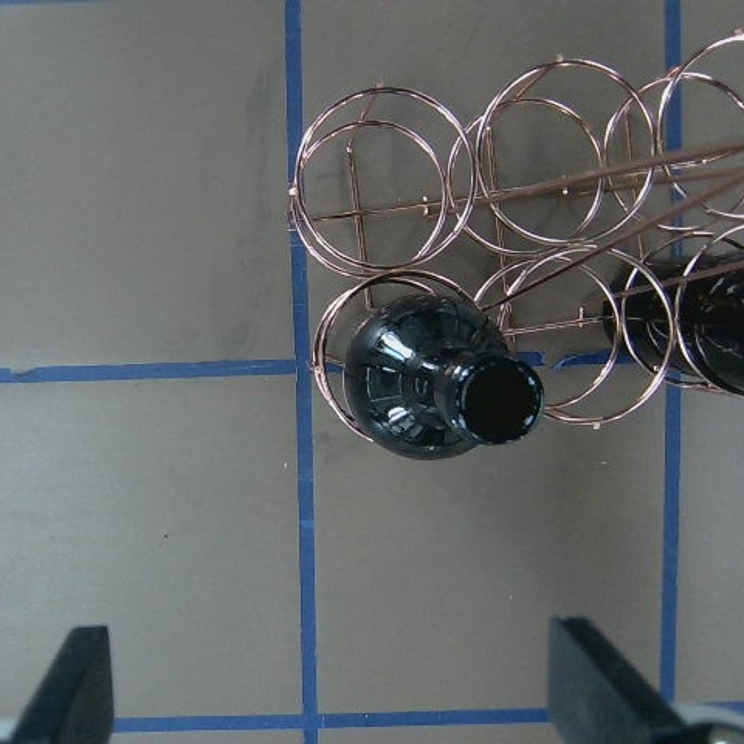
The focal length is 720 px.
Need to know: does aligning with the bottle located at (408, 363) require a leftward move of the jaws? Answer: no
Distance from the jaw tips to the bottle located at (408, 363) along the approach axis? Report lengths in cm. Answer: Still 12.6 centimeters.
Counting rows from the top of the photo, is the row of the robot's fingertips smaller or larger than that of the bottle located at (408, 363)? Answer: The row number is larger for the robot's fingertips.
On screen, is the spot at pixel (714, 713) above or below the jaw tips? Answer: In the photo, the spot at pixel (714, 713) is below the jaw tips.
